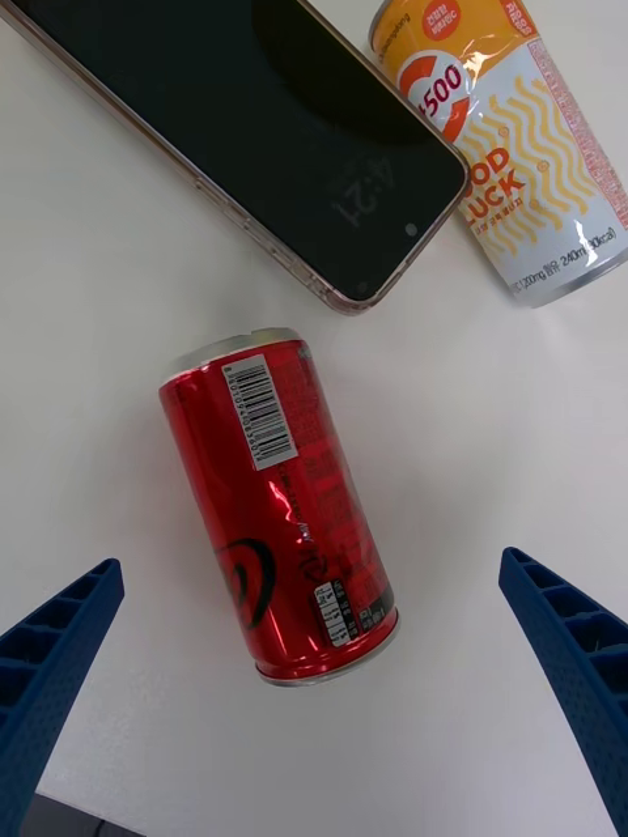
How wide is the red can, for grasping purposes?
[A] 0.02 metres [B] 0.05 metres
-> [B]
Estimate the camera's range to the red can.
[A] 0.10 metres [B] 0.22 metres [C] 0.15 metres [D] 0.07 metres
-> [C]
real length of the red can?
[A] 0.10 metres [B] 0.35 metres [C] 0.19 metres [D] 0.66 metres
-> [A]
